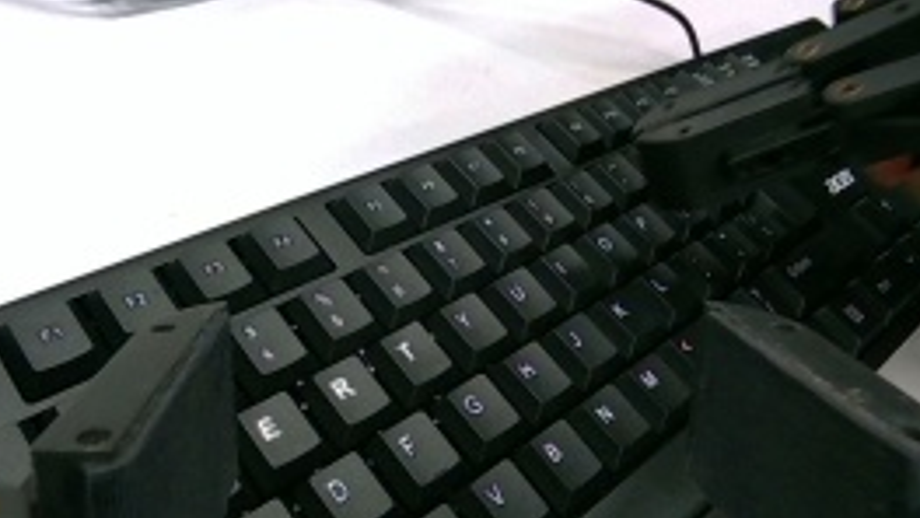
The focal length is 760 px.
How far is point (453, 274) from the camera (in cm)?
19.4
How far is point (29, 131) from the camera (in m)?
0.216
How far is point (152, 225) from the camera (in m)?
0.207
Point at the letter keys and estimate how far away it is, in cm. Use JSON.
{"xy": [411, 351], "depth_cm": 17.6}
